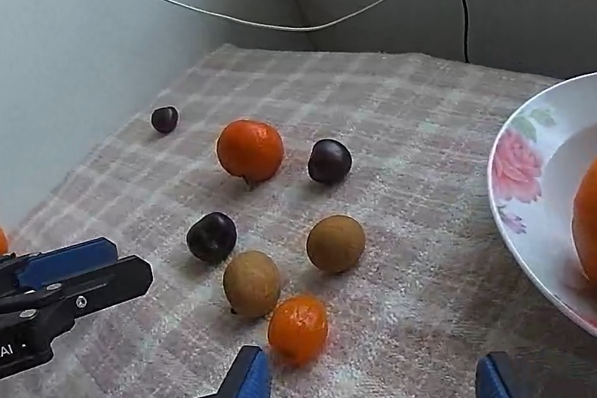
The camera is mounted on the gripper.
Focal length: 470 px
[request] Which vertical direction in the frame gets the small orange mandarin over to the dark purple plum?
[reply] Up.
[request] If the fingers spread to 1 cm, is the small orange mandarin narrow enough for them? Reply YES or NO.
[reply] NO.
